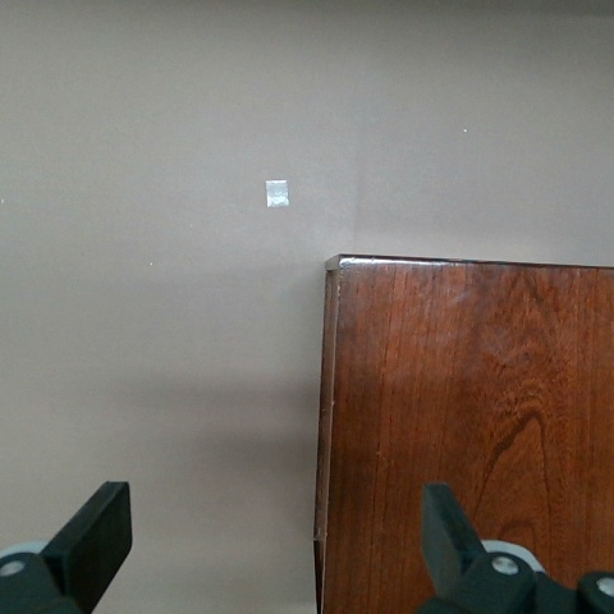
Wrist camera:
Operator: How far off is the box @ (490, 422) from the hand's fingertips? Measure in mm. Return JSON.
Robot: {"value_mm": 266}
